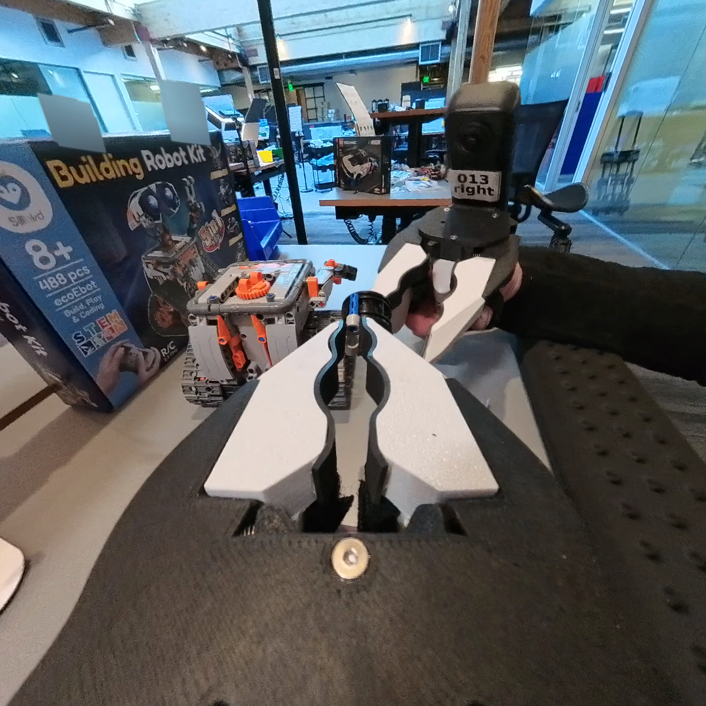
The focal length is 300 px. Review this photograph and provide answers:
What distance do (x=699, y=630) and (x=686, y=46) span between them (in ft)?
15.534

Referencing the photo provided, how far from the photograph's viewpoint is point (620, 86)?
311.0 cm

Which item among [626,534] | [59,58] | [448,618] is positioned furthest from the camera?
[59,58]

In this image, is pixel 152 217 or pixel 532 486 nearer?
pixel 532 486

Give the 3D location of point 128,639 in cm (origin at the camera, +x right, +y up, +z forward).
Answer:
(-3.1, -4.0, 4.1)

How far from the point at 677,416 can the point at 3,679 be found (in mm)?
1713

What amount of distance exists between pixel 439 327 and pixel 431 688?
0.551ft

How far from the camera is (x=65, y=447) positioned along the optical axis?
0.890 ft

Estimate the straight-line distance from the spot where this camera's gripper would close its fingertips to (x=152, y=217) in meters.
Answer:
0.300

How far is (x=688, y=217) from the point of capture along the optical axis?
282.7cm

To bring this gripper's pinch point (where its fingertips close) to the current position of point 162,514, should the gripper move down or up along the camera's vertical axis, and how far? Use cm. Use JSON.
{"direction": "down", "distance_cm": 4.8}

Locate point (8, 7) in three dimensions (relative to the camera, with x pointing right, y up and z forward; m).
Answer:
(-4.856, 4.861, 4.172)

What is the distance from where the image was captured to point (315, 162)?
499.0cm

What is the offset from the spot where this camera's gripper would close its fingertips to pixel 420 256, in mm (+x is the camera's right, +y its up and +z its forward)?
(53, 60, 80)

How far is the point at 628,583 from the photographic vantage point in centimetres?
15.5

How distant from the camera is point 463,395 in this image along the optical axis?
88 mm

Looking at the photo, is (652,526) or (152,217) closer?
(652,526)

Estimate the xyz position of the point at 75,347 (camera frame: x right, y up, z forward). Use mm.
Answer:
(-242, 5, 258)

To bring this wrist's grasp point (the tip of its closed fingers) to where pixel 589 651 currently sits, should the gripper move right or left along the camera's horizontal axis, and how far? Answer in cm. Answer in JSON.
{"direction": "right", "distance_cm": 3.2}

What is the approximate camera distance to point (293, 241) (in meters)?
3.199

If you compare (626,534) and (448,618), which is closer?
(448,618)

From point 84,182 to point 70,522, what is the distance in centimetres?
27.1

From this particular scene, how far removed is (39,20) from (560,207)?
794.4 cm

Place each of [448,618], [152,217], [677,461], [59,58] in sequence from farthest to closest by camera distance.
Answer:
[59,58] → [152,217] → [677,461] → [448,618]

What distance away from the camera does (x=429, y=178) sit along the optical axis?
1880mm

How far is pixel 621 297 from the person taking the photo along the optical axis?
290 mm

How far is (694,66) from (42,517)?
15.793 feet
